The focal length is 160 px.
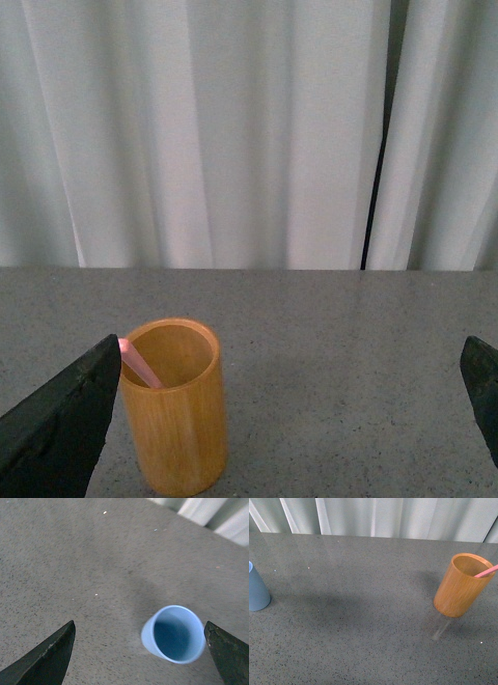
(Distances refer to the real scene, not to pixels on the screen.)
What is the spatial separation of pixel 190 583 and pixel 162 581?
0.234ft

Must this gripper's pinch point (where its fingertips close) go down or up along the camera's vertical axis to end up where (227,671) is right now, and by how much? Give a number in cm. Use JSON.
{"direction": "down", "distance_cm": 2.0}

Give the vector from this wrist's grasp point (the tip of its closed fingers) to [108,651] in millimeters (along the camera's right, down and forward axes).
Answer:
(-39, 84, 180)

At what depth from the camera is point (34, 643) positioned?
0.868 feet

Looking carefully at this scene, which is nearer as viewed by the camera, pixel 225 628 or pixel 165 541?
pixel 225 628

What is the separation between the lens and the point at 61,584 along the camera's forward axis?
0.312 meters

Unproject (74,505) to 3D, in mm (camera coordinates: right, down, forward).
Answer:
(-127, -226, 394)

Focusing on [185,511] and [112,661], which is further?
[185,511]

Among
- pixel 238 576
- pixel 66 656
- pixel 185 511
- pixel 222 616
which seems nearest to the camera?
pixel 66 656

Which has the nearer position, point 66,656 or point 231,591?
point 66,656

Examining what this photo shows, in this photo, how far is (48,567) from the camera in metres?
0.320

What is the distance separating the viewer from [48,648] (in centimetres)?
7.2

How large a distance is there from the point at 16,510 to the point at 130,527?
0.270 meters

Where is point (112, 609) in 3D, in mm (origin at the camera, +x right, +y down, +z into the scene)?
(-23, 32, 311)

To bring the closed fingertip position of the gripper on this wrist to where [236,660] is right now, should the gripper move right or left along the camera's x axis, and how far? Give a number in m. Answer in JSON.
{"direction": "right", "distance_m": 0.046}

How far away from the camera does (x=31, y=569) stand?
0.312 meters

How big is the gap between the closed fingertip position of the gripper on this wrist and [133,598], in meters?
0.225

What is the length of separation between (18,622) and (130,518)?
0.350 metres

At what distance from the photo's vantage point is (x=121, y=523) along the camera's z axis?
1.302ft

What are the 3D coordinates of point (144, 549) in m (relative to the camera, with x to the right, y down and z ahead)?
(0.049, -0.108, 0.379)

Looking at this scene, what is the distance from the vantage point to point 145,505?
43.5cm

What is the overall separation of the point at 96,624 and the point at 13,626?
14.4cm

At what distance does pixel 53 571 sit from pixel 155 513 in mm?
312

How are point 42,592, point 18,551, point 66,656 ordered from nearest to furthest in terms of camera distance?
point 66,656
point 42,592
point 18,551

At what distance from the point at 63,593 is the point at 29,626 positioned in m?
0.081

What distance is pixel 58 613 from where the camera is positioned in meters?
0.291

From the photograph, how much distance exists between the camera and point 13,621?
0.894 feet
